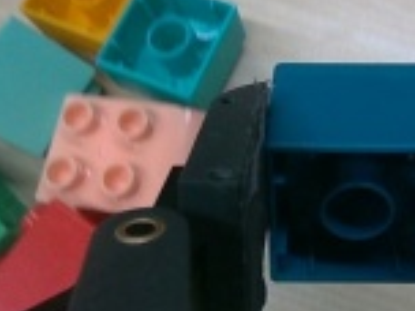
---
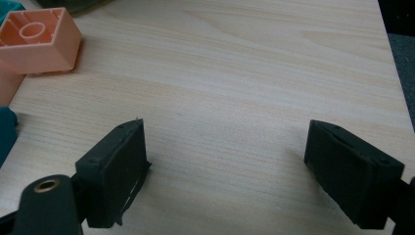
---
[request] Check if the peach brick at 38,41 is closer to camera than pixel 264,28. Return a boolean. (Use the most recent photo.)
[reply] True
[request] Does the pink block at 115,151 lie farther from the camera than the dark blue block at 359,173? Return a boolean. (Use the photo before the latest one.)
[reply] True
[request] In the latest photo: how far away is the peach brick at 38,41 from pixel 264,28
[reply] Around 139 mm
